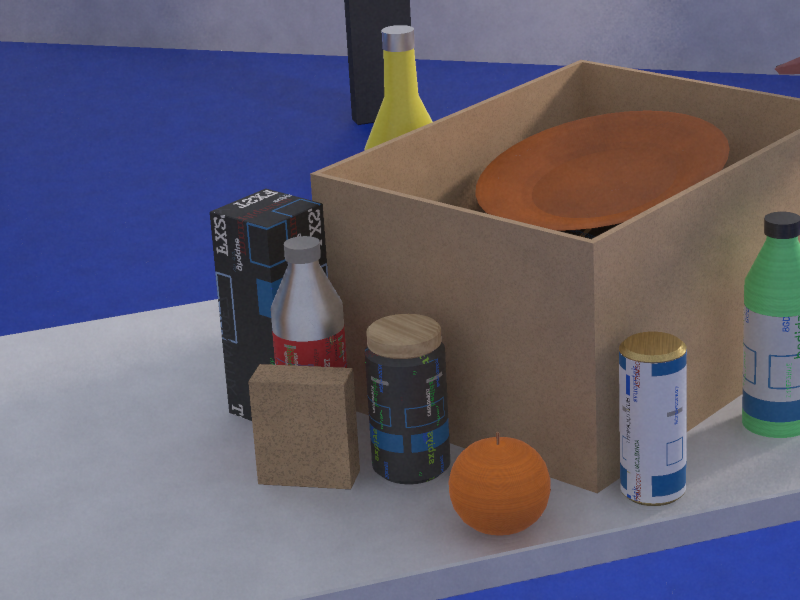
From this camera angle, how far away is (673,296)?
162.9 cm

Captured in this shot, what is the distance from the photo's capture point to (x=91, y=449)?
172.7cm

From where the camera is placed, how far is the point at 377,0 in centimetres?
463.3

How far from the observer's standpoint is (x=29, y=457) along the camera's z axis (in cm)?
171.9

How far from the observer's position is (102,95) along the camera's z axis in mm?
5078

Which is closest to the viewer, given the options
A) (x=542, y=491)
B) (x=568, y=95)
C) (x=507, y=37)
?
(x=542, y=491)

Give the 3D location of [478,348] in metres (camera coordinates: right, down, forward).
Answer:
(0.066, 0.040, 1.640)

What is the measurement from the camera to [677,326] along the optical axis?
64.76 inches

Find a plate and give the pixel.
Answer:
[601,169]

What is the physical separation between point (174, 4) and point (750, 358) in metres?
3.939

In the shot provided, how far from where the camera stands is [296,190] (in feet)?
14.223

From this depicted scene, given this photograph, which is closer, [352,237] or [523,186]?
[352,237]

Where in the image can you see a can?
(653, 418)

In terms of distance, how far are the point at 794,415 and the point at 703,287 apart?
0.440ft

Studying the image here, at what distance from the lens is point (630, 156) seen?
1.835 m

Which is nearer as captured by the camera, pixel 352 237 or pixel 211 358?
pixel 352 237

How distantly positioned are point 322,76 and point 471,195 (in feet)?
10.823

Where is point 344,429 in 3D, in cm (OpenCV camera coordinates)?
(-4.6, 10.6, 161.2)

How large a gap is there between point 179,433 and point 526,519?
0.372 m
